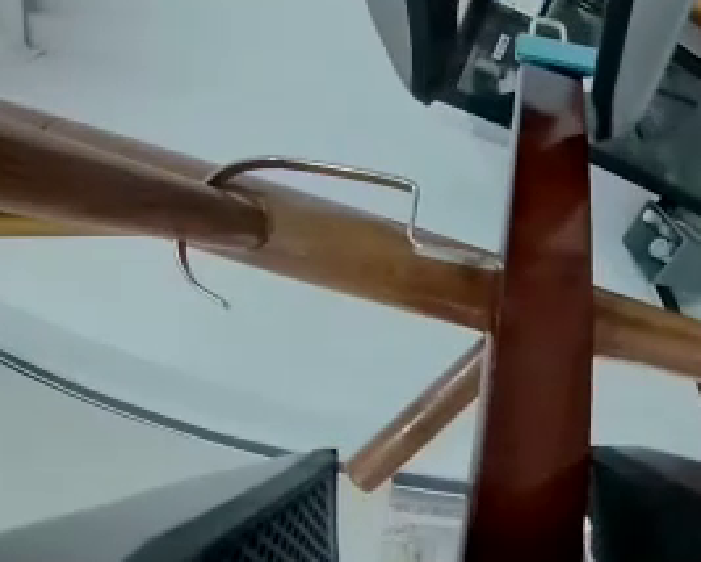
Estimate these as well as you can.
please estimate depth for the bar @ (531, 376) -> about 9.7 centimetres
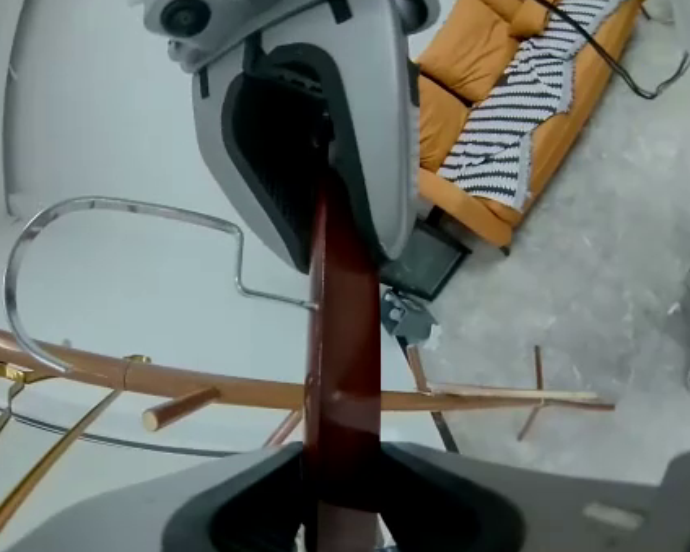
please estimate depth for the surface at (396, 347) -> about 143.5 centimetres
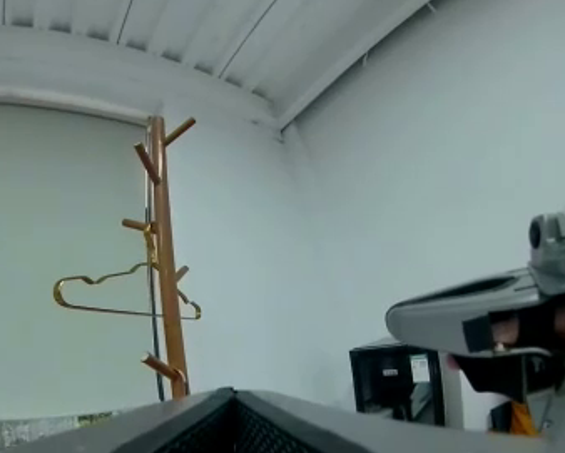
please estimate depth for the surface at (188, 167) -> about 130.7 centimetres
